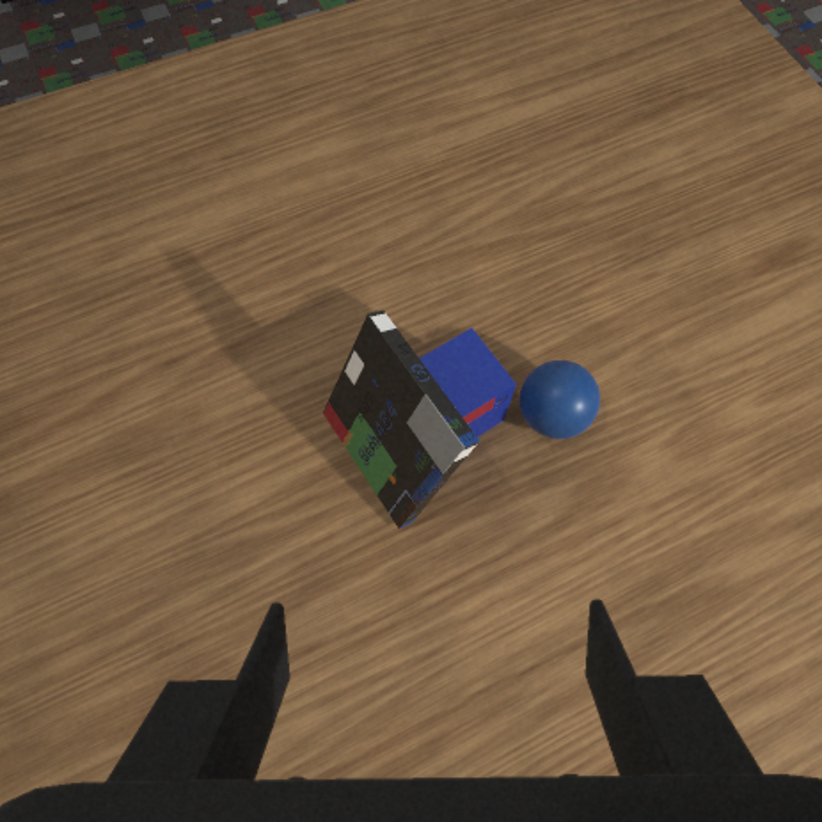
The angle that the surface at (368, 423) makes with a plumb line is 27°.
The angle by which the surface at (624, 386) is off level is 0°.
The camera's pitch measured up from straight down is 23°.
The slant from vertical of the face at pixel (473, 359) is 90°.
